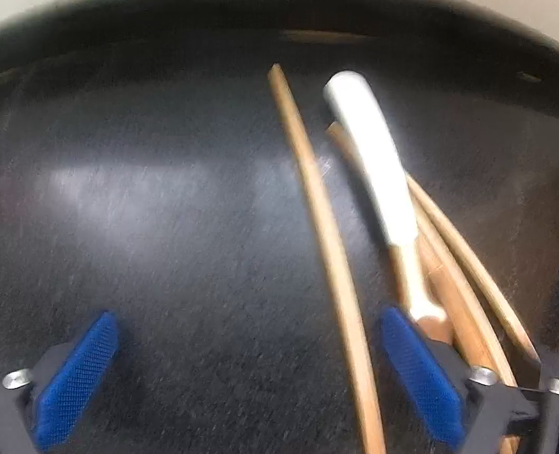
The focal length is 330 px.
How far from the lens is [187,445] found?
0.311 feet

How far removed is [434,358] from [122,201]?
0.433 ft

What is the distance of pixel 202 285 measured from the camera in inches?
4.67

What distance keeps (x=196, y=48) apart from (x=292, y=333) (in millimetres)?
166

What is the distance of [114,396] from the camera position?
99mm

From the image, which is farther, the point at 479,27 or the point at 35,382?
the point at 479,27

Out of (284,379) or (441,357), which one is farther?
(284,379)

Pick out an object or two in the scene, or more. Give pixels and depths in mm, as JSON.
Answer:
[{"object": "black counter", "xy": [139, 221], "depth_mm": 126}, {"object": "white-handled wooden spoon", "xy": [383, 173], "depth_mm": 126}]

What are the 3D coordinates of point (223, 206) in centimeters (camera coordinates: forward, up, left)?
(13.2, 0.8, 2.3)

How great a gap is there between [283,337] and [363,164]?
0.248ft

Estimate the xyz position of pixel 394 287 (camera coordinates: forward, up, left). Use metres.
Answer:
(0.124, -0.024, -0.047)

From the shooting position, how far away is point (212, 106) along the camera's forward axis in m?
0.152

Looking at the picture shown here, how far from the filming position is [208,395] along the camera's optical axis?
103 mm

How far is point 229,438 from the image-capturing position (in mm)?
98

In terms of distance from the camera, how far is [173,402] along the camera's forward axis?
10.1cm

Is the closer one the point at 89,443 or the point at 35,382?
the point at 35,382

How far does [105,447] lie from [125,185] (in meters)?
0.113

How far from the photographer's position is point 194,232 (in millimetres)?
127
